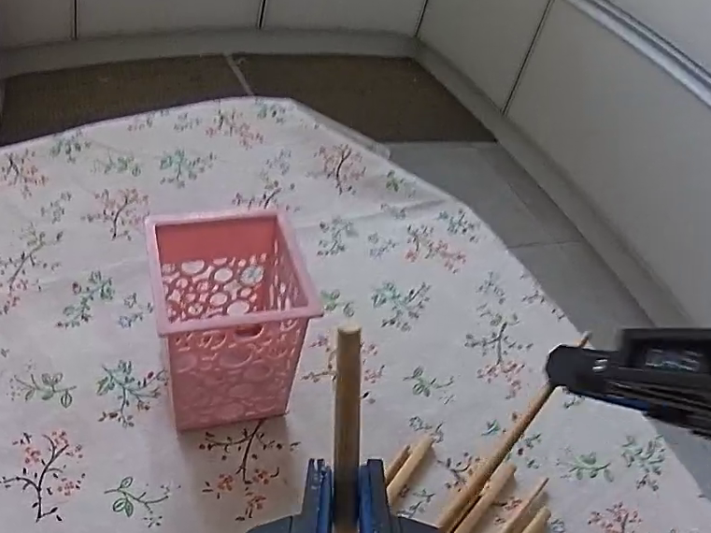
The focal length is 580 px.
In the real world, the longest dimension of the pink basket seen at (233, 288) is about 12.0 centimeters.
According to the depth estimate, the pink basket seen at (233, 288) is 33.1 centimeters from the camera.
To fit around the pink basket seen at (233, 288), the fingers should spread 7.7 centimeters.
